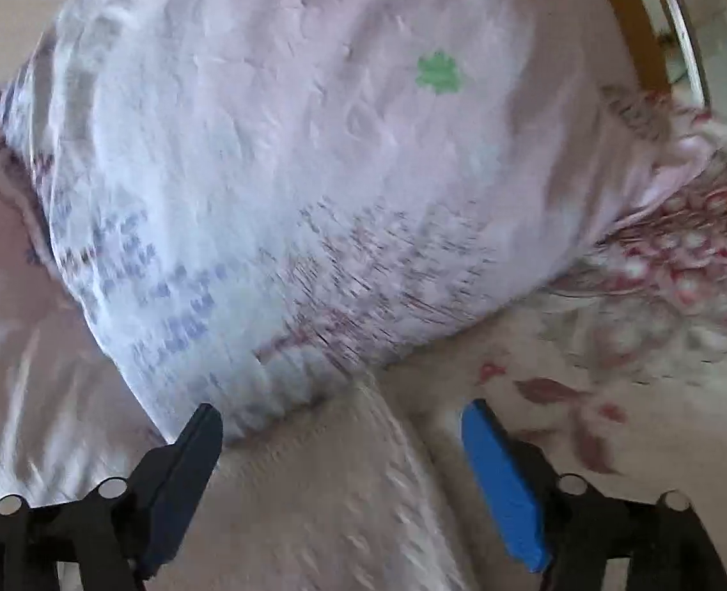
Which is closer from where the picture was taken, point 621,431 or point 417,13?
point 621,431

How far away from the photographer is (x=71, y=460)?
273 millimetres

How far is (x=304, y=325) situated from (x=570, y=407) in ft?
0.456

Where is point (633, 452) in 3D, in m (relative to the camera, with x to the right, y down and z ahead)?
(0.113, 0.063, 0.125)

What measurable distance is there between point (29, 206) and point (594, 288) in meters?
0.415

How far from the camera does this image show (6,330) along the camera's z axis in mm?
234

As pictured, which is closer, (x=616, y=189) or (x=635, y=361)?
(x=635, y=361)

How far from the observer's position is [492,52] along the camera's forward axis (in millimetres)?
158

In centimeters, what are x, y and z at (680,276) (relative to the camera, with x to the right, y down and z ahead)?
(16.5, -1.1, 15.6)

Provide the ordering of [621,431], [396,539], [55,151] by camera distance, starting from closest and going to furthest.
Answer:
1. [621,431]
2. [396,539]
3. [55,151]

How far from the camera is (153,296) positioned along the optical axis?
0.216m

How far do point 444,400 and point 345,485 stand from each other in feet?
0.230

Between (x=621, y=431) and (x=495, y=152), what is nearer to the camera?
(x=621, y=431)

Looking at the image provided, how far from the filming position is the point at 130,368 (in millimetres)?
244

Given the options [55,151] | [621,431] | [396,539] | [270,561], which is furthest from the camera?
[55,151]

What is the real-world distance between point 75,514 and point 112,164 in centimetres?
21.5

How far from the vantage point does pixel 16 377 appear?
24.4 centimetres

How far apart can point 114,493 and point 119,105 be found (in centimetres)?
22.5

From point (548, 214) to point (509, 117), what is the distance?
5.0cm

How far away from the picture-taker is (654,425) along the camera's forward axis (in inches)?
4.98

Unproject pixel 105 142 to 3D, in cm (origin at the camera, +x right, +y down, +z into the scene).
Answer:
(-16.3, -9.9, 19.9)

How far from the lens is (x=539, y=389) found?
175 mm

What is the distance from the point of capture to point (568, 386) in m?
0.166
